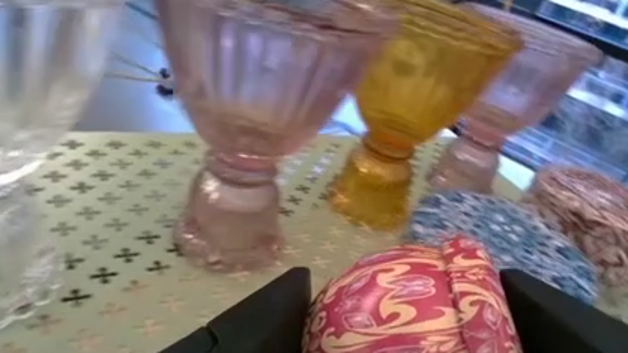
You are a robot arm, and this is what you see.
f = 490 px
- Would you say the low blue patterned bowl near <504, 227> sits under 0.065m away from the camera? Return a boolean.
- false
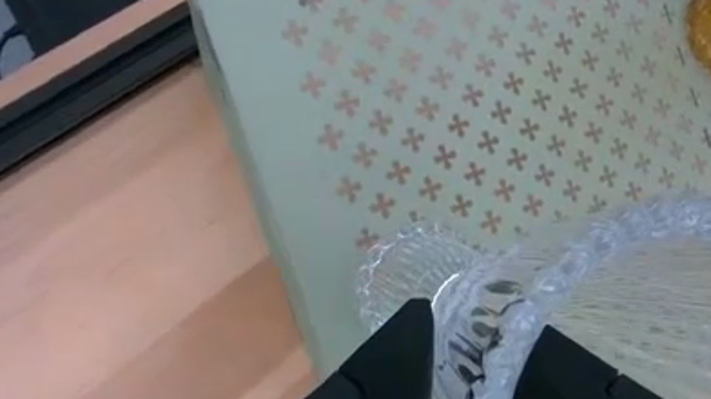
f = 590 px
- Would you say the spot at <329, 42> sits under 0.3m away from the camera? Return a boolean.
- true
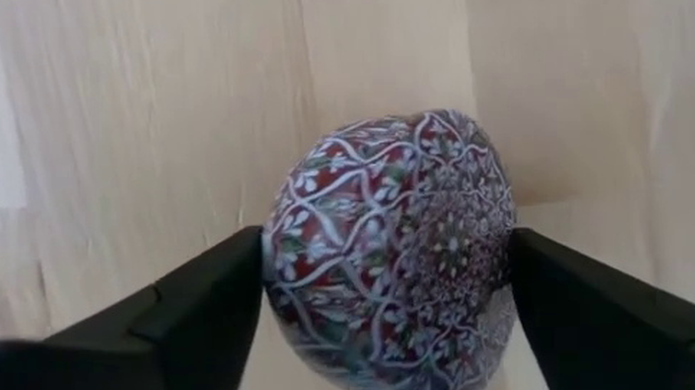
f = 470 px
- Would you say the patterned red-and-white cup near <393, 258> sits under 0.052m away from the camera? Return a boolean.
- false
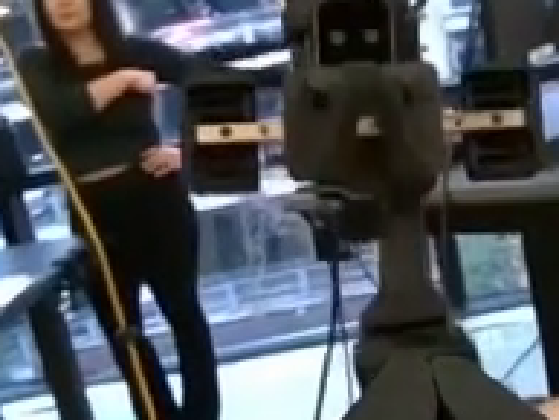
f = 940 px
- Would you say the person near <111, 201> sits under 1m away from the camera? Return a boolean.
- false
